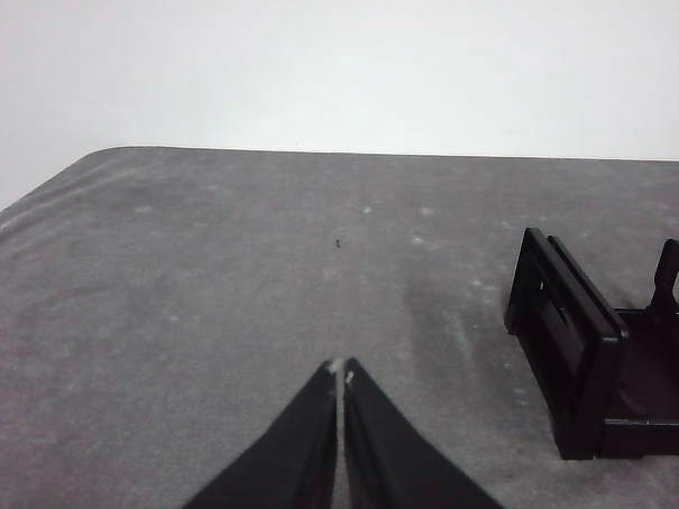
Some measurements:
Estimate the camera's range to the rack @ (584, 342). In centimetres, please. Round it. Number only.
25

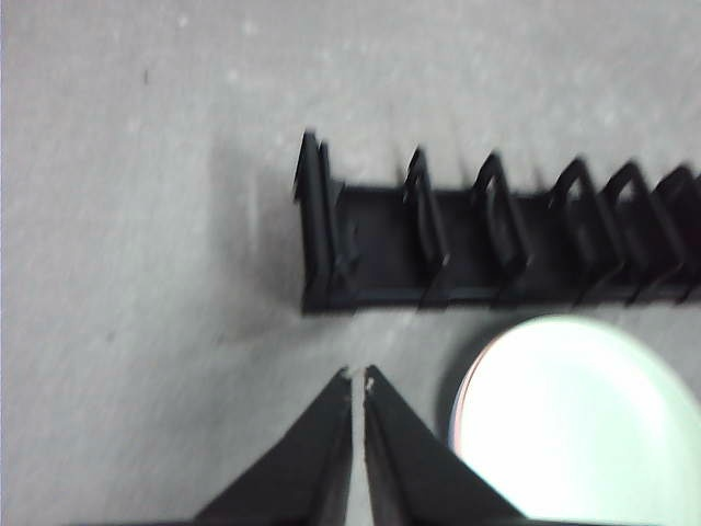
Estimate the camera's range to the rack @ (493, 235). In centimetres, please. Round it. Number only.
42

